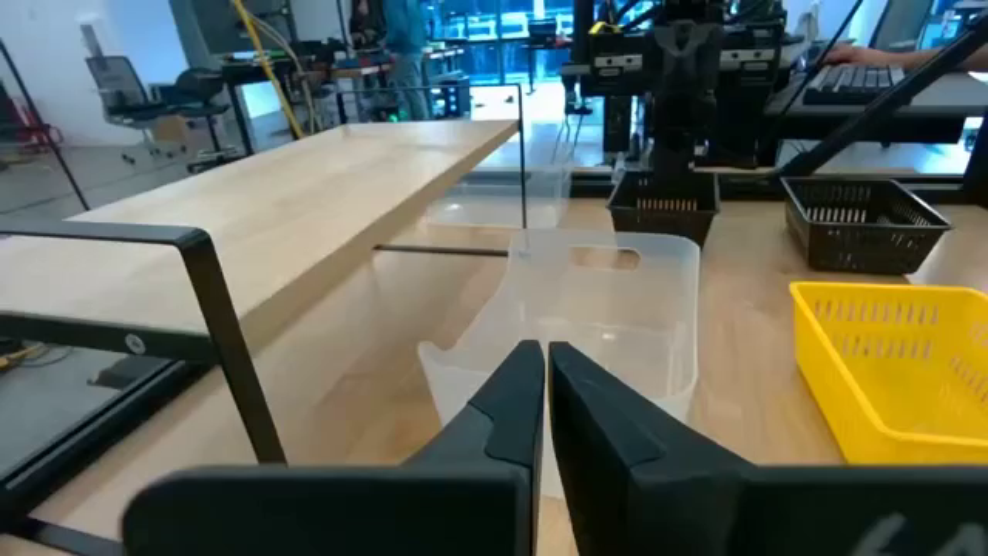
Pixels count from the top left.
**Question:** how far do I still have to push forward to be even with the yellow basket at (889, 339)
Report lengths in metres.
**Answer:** 0.219 metres.

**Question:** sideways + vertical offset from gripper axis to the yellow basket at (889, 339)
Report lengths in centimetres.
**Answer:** Right 26.6 centimetres and down 10.1 centimetres.

